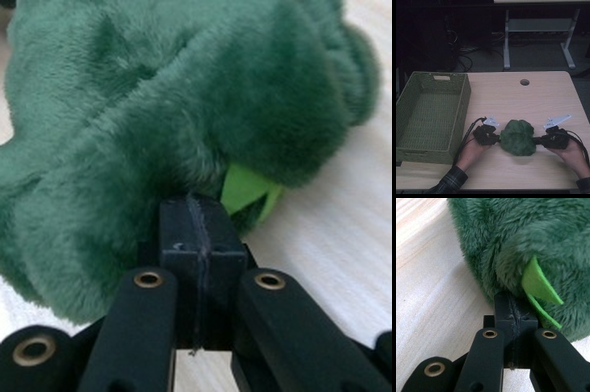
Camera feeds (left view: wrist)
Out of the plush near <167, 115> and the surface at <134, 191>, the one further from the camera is the plush near <167, 115>.
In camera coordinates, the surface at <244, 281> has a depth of 7.3 centimetres.
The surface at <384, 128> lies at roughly 16.4 centimetres from the camera.
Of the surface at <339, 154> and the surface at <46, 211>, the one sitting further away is the surface at <339, 154>.
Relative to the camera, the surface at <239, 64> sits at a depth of 11.1 centimetres.
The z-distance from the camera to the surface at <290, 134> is 11.5 centimetres.
